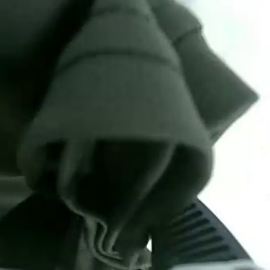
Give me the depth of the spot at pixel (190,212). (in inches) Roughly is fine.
4

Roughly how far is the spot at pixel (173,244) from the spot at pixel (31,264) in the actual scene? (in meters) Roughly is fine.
0.04

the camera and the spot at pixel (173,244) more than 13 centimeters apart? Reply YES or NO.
NO

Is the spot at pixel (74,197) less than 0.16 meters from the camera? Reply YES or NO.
YES

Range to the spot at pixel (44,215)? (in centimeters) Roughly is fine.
10

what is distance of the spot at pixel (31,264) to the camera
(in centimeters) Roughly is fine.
8

